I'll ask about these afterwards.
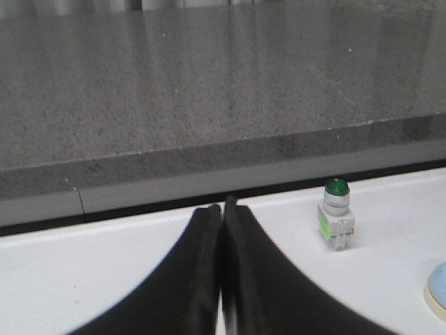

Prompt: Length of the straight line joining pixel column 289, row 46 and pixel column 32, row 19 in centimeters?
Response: 61.8

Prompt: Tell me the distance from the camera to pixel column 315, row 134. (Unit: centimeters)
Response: 52.3

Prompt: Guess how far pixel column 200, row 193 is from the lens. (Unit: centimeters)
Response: 56.0

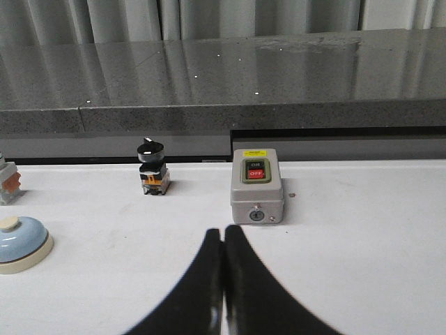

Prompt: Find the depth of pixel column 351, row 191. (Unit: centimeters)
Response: 44.4

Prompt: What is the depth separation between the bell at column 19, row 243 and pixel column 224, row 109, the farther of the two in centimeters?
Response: 13.6

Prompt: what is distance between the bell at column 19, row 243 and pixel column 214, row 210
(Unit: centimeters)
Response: 21.3

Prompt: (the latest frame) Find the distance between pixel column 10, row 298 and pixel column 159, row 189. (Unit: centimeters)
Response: 19.9

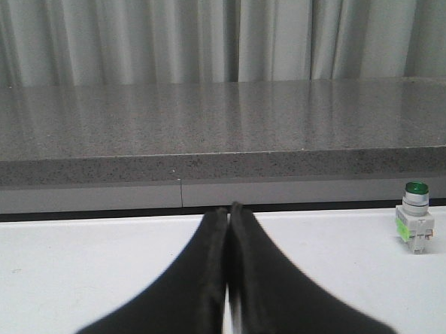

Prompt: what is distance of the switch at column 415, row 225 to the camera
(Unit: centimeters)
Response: 42.5

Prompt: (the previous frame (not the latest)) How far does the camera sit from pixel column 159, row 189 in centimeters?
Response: 45.9

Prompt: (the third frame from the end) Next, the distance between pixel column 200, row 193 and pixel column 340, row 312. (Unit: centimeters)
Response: 49.3

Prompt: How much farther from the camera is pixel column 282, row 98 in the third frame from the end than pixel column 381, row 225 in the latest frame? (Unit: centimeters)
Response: 9.7

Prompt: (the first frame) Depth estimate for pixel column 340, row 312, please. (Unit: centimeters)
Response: 7.0

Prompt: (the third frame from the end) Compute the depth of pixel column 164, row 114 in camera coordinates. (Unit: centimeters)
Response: 56.8

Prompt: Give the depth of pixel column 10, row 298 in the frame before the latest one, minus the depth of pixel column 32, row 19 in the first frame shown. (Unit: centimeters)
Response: -64.7

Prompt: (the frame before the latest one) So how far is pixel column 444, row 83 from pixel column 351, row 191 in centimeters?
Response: 23.1

